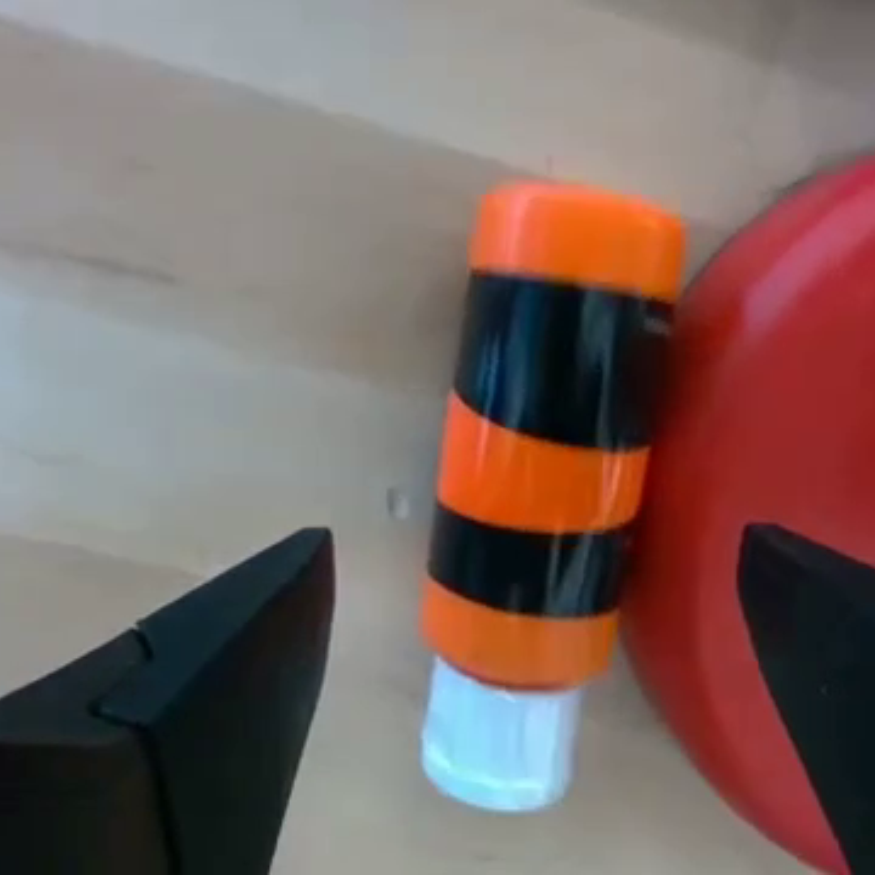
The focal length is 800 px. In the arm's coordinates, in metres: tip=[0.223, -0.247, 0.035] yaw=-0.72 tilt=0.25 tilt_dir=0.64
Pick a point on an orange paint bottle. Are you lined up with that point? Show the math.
Orange paint bottle: pixel (543, 487)
Going straight down, the gripper lands at: (547, 542)
Offset right in the image ~ -0.001 m
Offset up in the image ~ 0.009 m
Image right, in the arm's axes = (cos(yaw), sin(yaw)) = (cos(-0.72), sin(-0.72)) = (0.752, -0.659)
Image up, in the arm's axes = (-sin(yaw), cos(yaw)) = (0.659, 0.752)
Move = offset right * image right + offset up * image up = -0.001 * (0.752, -0.659) + 0.009 * (0.659, 0.752) = (0.005, 0.007) m
New position = tip + move = (0.223, -0.247) + (0.005, 0.007) = (0.228, -0.240) m
Length of the move = sqrt(0.005**2 + 0.007**2) = 0.009 m
Lined up (within 0.02 m)? 0.009 < 0.02, so yes
